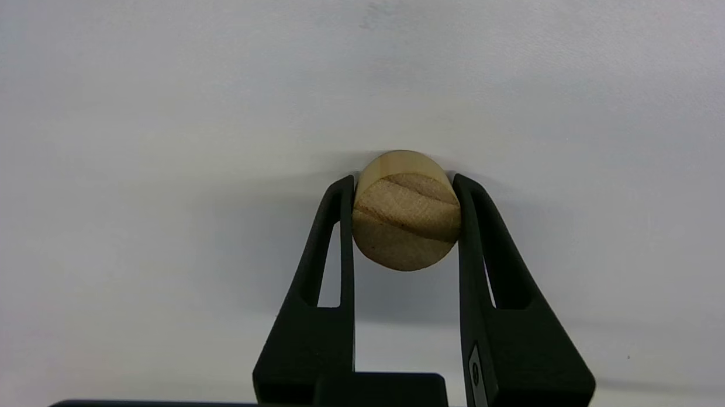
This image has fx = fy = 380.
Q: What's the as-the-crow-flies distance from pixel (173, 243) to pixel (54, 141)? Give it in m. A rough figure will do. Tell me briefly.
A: That's roughly 0.06m.
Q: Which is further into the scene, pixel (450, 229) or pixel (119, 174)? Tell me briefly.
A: I think pixel (119, 174).
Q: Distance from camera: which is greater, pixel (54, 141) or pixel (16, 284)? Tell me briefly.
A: Pixel (16, 284).
